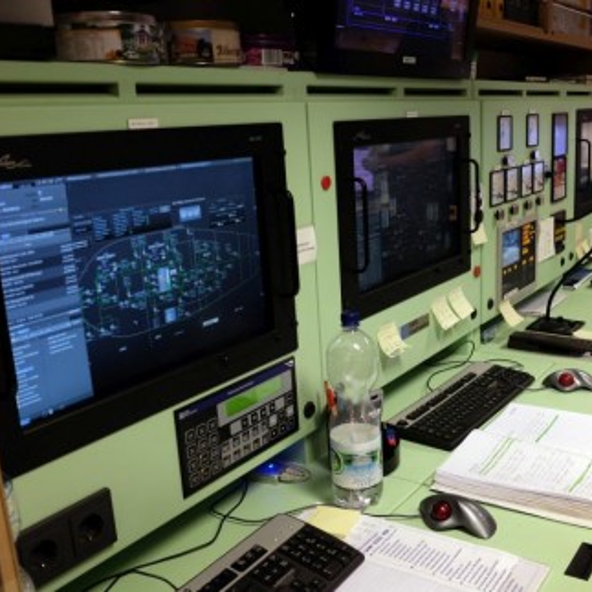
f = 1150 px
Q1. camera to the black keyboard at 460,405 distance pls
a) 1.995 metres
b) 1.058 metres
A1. a)

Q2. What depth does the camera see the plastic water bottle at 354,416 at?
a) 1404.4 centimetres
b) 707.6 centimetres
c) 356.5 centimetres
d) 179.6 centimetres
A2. d)

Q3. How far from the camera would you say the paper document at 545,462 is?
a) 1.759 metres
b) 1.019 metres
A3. a)

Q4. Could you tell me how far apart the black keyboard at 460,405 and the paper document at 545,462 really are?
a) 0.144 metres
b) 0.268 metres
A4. b)

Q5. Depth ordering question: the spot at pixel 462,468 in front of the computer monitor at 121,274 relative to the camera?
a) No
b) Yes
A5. a)

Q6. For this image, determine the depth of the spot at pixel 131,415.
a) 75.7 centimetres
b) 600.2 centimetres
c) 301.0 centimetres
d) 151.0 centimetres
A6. d)

